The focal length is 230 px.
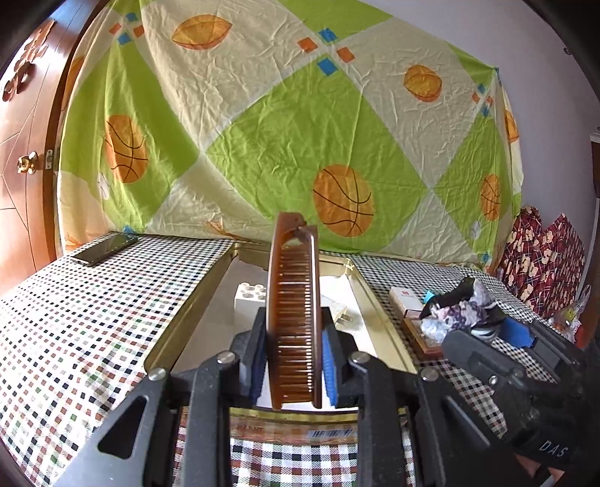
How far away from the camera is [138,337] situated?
0.189 metres

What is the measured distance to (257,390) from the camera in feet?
0.235

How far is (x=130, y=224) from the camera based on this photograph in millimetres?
435

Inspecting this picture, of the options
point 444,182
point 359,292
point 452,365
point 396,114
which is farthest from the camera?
point 444,182

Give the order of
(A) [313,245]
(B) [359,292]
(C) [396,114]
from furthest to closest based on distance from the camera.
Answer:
(C) [396,114], (B) [359,292], (A) [313,245]

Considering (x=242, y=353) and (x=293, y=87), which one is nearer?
(x=242, y=353)

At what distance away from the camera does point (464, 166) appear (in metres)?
0.495

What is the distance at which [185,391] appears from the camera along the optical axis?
6.5 cm

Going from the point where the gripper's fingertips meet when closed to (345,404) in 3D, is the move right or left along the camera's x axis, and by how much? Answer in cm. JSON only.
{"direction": "right", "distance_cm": 1.8}

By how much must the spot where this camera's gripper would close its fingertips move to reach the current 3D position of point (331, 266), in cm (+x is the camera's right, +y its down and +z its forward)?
(6.4, -1.7, 24.7)

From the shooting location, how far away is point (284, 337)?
0.101 meters

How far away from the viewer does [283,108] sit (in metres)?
0.397

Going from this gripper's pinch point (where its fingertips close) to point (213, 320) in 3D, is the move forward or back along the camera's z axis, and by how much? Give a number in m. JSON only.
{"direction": "forward", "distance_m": 0.107}

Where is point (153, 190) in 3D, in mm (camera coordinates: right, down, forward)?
(-311, -146, 425)

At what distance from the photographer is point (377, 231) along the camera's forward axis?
52.7cm

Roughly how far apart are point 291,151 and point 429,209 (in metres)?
0.387

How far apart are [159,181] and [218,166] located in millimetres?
138

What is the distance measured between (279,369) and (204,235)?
18.04 inches

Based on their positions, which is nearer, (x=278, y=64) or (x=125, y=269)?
(x=125, y=269)

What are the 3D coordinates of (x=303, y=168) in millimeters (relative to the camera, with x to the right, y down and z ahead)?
(20, -182, 453)

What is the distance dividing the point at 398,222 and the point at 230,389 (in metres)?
0.554

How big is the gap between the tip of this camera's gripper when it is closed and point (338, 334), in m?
0.041

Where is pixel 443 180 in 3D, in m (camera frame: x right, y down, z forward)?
(0.409, -0.207, 0.501)

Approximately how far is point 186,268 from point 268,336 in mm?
311

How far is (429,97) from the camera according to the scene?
41.8 cm

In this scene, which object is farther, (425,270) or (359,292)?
(425,270)

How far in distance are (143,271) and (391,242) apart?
547 millimetres
